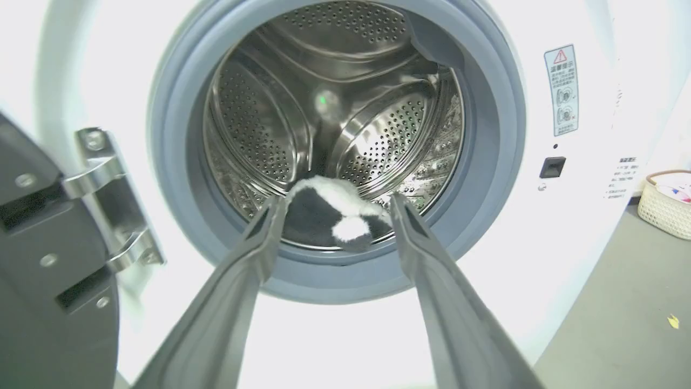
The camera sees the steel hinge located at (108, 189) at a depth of 240 mm.
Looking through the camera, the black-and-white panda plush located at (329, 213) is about 446 mm away.
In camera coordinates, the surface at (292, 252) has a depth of 379 mm.
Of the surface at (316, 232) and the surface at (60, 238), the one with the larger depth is the surface at (316, 232).
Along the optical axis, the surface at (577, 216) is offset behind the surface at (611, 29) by 86 mm.
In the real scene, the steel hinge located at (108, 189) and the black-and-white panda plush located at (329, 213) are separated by 284 mm, point to point.
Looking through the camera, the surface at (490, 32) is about 205 mm away.
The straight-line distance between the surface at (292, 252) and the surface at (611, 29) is 396 mm.
